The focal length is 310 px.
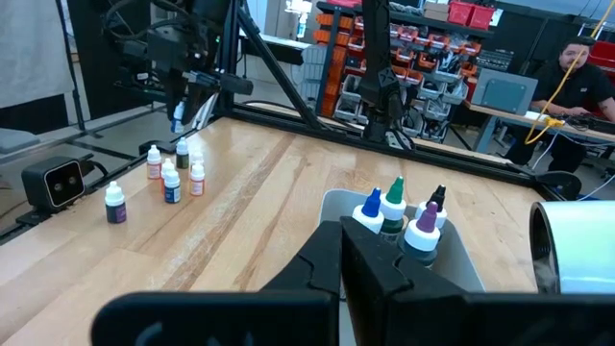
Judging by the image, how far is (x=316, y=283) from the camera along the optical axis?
0.062 meters

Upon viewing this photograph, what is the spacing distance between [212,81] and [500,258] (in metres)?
0.468

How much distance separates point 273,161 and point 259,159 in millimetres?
25

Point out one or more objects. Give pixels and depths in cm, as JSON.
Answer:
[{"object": "pale grey tray", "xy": [335, 196], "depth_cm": 34.3}, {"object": "table", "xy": [223, 178], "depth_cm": 48.2}, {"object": "pale blue-white cylinder", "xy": [577, 244], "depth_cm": 25.5}]

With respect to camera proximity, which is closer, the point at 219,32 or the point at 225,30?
the point at 219,32

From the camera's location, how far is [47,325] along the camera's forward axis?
23.6 cm

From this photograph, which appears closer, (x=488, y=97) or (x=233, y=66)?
(x=233, y=66)

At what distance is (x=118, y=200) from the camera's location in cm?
33.9

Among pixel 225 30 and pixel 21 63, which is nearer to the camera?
pixel 225 30

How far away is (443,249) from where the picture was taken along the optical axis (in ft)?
0.992

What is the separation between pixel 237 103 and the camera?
75.7 centimetres

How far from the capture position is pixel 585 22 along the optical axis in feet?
10.888

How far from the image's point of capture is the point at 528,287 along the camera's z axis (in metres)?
0.376

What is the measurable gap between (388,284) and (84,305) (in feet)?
0.958

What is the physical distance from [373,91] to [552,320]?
649 millimetres

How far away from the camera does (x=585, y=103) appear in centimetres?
234.3

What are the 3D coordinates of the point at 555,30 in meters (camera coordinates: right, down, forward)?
(2.687, -1.568, 3.368)

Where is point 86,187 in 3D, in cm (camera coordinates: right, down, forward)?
(-28.1, 1.7, 39.1)
